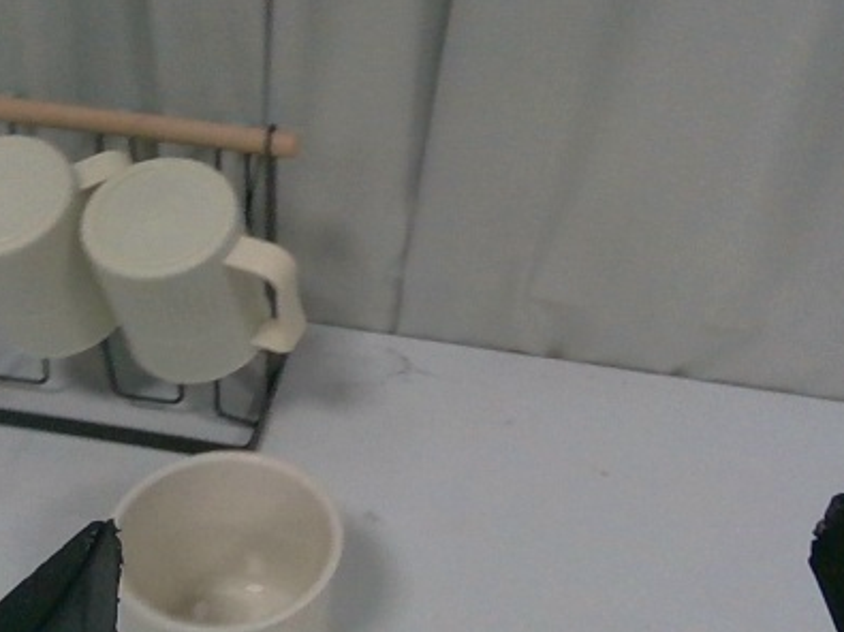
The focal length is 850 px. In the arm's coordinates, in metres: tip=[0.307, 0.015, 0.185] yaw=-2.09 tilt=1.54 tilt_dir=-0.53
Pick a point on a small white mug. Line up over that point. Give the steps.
Small white mug: at (1, 208)
Where the gripper would land: below the picture
Gap right in the picture ≈ -0.171 m
Gap up in the picture ≈ 0.295 m
Picture right, in the arm's axes = (cos(yaw), sin(yaw)) = (cos(-2.09), sin(-2.09)) = (-0.496, -0.868)
Picture up, in the arm's axes = (-sin(yaw), cos(yaw)) = (0.868, -0.496)
Move = gap right × picture right + gap up × picture up = -0.171 × (-0.496, -0.868) + 0.295 × (0.868, -0.496) = (0.341, 0.002) m
New position = tip + move = (0.307, 0.015) + (0.341, 0.002) = (0.648, 0.017) m
Length of the move = √(0.341² + 0.002²) = 0.341 m
Lined up before the move (within 0.02 m)? 0.341 ≥ 0.02, so no
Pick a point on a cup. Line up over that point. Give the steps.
Cup: at (231, 539)
Where the gripper would land: below the picture
Gap right in the picture ≈ -0.052 m
Gap up in the picture ≈ 0.225 m
Picture right, in the arm's axes = (cos(yaw), sin(yaw)) = (cos(-2.09), sin(-2.09)) = (-0.496, -0.868)
Picture up, in the arm's axes = (-sin(yaw), cos(yaw)) = (0.868, -0.496)
Move = gap right × picture right + gap up × picture up = -0.052 × (-0.496, -0.868) + 0.225 × (0.868, -0.496) = (0.221, -0.066) m
New position = tip + move = (0.307, 0.015) + (0.221, -0.066) = (0.528, -0.051) m
Length of the move = √(0.221² + (-0.066)²) = 0.231 m
Lined up before the move (within 0.02 m)? 0.231 ≥ 0.02, so no
